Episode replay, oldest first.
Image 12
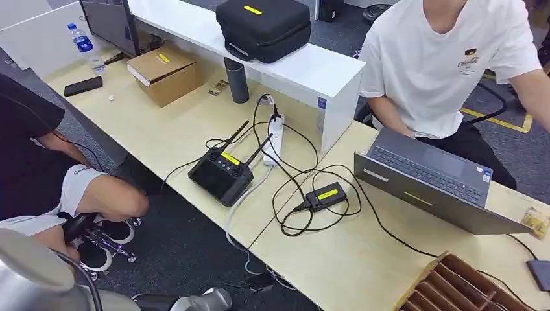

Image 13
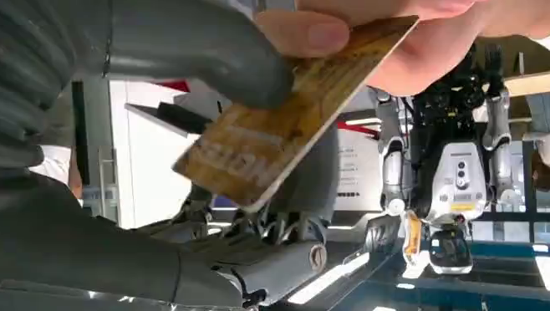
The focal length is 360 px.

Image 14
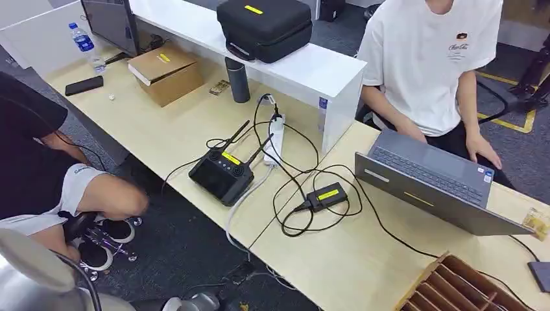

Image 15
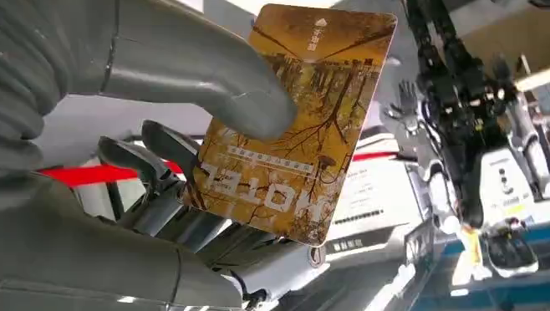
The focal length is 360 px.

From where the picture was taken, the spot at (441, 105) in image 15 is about 6 feet away.
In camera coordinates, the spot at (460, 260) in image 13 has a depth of 6 feet.
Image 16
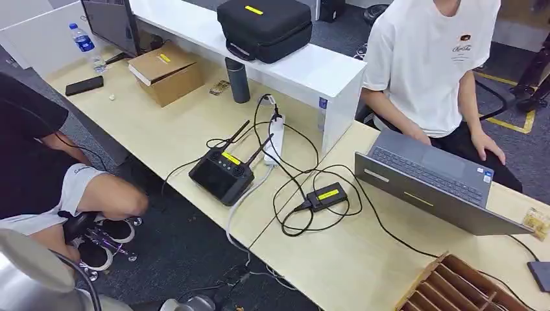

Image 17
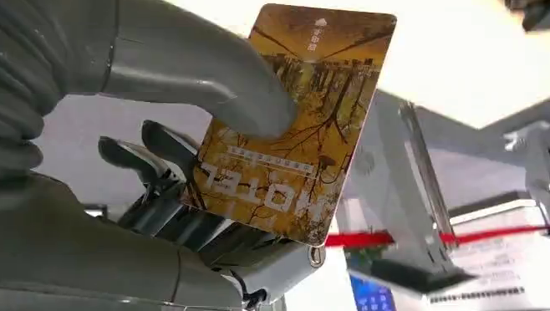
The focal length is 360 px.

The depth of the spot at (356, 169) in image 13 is 25 feet.
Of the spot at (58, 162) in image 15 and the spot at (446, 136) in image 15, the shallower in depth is the spot at (446, 136) in image 15.
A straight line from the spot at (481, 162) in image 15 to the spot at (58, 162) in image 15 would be 12 feet long.
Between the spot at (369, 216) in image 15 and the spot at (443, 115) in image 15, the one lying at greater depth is the spot at (369, 216) in image 15.
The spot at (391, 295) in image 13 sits 13 feet from the camera.
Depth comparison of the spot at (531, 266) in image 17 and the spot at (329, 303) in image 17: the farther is the spot at (531, 266) in image 17.
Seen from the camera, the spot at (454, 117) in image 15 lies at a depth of 6 feet.
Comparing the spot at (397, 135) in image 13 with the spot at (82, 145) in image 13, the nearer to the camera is the spot at (397, 135) in image 13.
